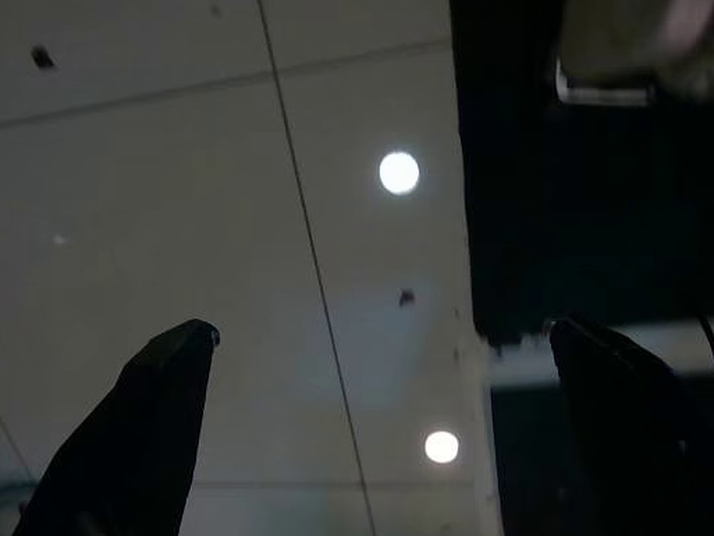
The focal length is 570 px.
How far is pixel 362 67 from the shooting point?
2.072 ft

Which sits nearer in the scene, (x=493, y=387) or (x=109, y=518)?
(x=109, y=518)

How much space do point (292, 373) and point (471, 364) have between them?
0.832 feet

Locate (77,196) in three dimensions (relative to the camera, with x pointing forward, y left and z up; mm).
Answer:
(778, 388, 99)

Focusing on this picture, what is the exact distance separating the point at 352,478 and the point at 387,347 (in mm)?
245

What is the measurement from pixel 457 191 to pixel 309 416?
16.03 inches

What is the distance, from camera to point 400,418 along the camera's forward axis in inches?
32.63

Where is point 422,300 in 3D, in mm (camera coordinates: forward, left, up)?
(746, -85, -42)

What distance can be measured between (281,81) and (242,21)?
0.077 meters

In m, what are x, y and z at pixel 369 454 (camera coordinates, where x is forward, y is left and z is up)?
(0.862, -0.019, -0.282)

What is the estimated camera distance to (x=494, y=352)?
75.6 centimetres

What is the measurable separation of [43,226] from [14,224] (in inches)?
1.82

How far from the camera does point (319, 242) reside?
2.424ft

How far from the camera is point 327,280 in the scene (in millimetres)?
759

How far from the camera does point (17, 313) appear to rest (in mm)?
857

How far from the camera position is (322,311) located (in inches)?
30.70

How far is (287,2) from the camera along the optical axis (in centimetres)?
61.7

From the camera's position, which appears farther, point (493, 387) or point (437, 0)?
point (493, 387)

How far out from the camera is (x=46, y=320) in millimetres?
852

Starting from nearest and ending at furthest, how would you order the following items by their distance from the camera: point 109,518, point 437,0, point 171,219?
1. point 109,518
2. point 437,0
3. point 171,219

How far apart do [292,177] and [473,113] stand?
0.230 meters

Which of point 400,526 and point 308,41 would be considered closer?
point 308,41

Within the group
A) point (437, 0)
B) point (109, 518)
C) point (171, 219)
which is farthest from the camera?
point (171, 219)
